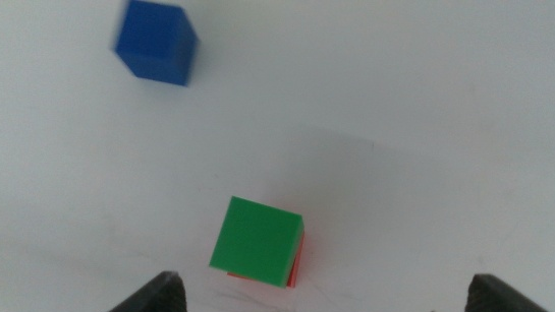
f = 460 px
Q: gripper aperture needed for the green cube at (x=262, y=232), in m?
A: 0.053 m
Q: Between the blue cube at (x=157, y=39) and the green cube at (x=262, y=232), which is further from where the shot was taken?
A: The blue cube
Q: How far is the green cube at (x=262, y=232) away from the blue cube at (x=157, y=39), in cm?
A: 21.1 cm
